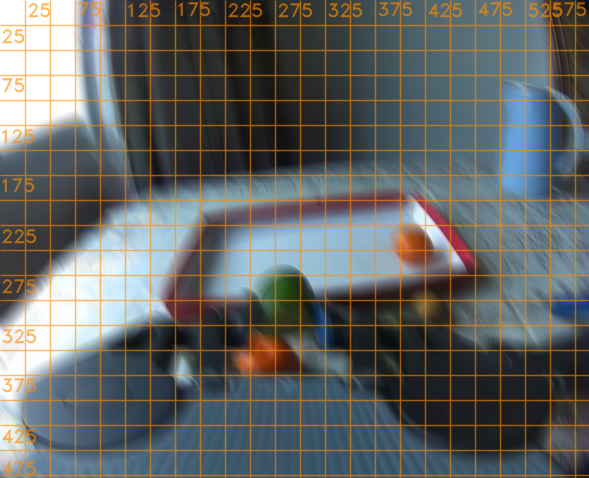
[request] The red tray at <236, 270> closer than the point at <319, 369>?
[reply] no
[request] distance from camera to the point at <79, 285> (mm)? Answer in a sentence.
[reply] Seen from the camera, the point at <79, 285> lies at a depth of 328 millimetres.
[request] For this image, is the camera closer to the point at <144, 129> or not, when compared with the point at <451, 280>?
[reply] no
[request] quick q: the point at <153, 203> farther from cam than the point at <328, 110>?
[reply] no
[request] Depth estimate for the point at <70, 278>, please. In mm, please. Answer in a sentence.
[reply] Measured from the camera, the point at <70, 278> is 348 millimetres away.
